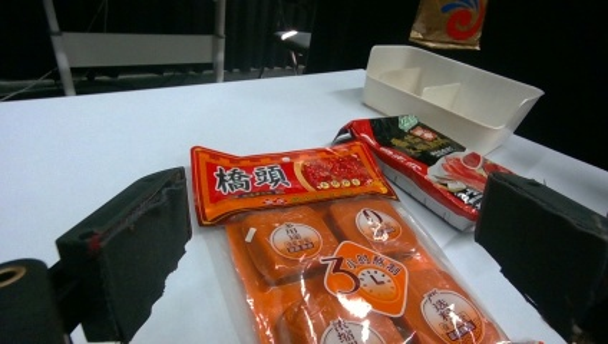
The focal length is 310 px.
greater camera distance (the spot at pixel (311,277), the spot at pixel (211,189)) - the spot at pixel (211,189)
the spot at pixel (453,108)/the spot at pixel (469,330) farther from lens - the spot at pixel (453,108)
farther from lens, the spot at pixel (418,310) or the spot at pixel (330,194) - the spot at pixel (330,194)
the spot at pixel (446,294) / the spot at pixel (311,277) distance - 8.4 centimeters
Distance (the spot at pixel (469,330), the spot at pixel (418,310)) - 2.9 centimeters
